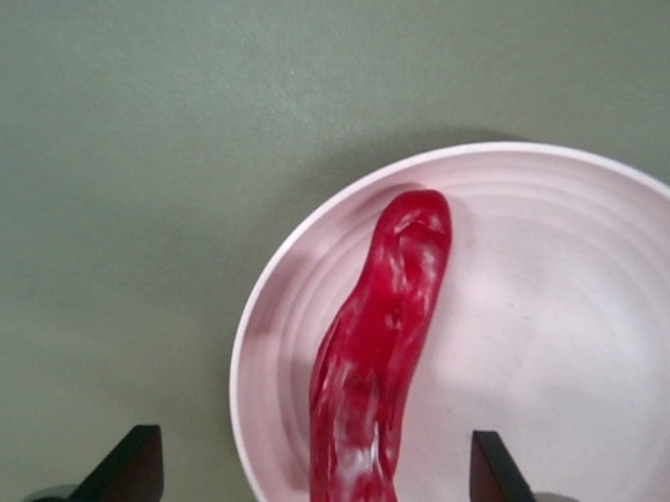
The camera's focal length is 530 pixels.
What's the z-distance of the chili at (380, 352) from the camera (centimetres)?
18.0
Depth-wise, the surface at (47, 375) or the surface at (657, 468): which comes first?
surface at (657, 468)
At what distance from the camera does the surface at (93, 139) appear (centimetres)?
21.6
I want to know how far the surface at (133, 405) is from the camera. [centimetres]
23.6
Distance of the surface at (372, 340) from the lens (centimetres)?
18.0
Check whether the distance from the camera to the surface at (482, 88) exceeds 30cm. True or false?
False.
